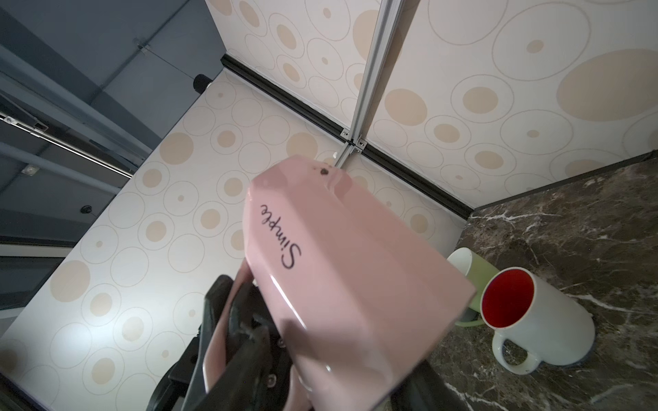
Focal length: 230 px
In the real scene, the spot at pixel (370, 81) and the spot at pixel (506, 124) are separated by 276 mm, point to point.
The spot at pixel (370, 81) has a depth from the camera of 496 mm.
The picture puts the spot at pixel (506, 124) at a depth of 436 mm.
